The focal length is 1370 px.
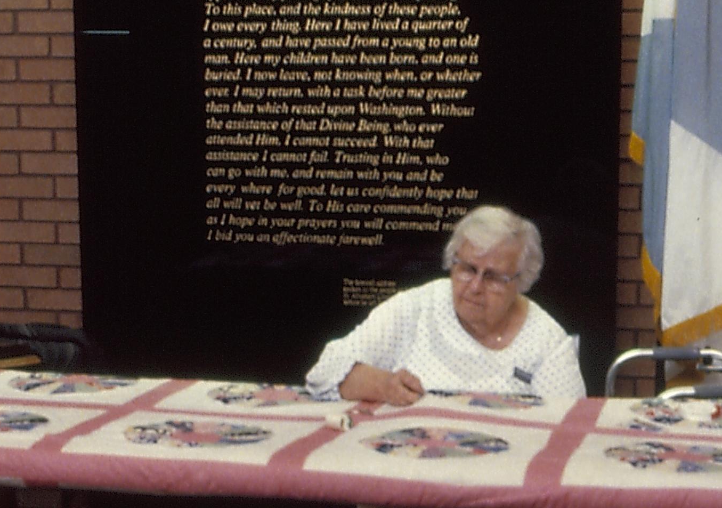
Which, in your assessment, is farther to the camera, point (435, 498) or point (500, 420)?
point (500, 420)

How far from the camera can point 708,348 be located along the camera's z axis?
3806 mm

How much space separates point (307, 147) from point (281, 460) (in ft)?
6.28

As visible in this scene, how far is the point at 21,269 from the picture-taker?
4785 mm

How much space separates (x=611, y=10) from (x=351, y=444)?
1.94 m

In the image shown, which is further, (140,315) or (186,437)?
(140,315)

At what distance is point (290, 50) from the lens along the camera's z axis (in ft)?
14.3

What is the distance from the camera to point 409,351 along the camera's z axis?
352cm

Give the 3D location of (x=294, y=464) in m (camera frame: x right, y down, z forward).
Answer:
(-0.12, 0.40, 2.58)

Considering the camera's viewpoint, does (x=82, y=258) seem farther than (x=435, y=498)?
Yes

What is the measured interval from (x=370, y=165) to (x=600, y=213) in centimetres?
73

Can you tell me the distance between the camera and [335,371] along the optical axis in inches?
130

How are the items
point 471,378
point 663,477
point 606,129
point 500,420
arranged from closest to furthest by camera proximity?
1. point 663,477
2. point 500,420
3. point 471,378
4. point 606,129

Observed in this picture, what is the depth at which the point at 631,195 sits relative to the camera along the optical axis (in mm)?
4295

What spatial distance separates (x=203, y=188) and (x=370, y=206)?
1.81 feet

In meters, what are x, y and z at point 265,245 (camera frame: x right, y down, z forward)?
(-0.31, -0.03, 4.43)

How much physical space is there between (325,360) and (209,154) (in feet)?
4.25

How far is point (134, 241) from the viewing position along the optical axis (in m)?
4.50

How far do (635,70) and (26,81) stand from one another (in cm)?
202

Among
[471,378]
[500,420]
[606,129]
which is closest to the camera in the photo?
[500,420]

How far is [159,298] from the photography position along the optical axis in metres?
4.50

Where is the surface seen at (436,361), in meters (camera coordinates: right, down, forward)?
(0.19, 0.27, 3.49)

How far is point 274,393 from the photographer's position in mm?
3297
